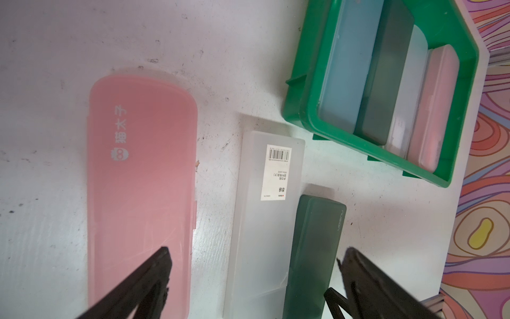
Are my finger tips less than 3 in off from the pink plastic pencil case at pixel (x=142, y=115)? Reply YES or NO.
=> NO
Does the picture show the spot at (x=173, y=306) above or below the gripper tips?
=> below
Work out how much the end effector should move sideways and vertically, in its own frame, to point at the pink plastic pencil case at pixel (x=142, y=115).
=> left: 3.4 in / up: 2.1 in
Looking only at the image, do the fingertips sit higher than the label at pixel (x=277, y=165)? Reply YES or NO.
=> NO
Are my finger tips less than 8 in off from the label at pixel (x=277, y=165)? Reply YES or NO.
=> YES
